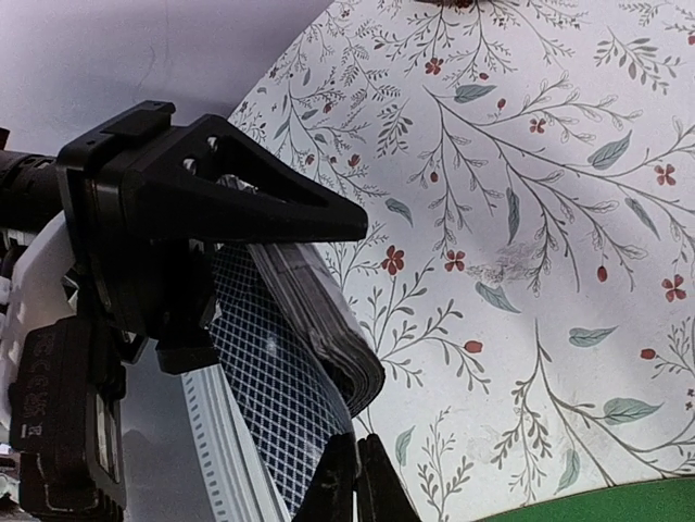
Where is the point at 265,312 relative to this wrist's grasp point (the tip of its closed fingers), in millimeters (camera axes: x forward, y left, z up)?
(28, 29, 34)

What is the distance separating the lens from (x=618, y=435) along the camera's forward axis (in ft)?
0.453

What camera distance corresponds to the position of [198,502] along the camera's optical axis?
1.102 ft

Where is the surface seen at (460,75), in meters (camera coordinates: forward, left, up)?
(0.250, -0.085, 0.139)

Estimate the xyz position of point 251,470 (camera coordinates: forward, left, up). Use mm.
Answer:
(294, 90, -194)

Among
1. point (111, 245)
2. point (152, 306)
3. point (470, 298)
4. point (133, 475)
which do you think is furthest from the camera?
point (133, 475)

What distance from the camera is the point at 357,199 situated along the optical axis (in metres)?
0.287

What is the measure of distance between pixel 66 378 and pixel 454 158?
242 millimetres

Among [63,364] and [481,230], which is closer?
[63,364]

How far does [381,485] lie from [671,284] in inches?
6.90

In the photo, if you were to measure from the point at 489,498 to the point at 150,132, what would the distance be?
0.788ft

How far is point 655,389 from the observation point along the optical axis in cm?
13.2

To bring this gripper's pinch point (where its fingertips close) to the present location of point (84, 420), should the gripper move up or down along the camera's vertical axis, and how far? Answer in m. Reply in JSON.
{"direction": "up", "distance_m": 0.017}

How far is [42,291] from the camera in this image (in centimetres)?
8.6

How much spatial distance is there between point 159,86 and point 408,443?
0.551 m

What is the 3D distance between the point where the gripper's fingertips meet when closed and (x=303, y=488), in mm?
22

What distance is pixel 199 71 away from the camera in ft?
1.540

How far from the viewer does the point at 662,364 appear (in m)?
0.132

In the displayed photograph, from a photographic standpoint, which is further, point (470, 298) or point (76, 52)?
point (76, 52)

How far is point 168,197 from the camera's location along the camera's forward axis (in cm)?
9.5

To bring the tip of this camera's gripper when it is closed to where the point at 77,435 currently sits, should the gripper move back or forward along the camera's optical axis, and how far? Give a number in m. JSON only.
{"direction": "back", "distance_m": 0.036}

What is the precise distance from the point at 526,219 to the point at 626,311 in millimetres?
79

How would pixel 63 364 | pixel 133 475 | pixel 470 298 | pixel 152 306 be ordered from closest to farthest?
pixel 63 364, pixel 152 306, pixel 470 298, pixel 133 475

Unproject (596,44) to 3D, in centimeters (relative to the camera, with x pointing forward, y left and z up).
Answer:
(18.3, -16.7, 14.5)

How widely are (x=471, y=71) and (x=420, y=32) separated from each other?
0.081 m

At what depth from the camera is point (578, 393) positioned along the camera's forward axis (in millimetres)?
158
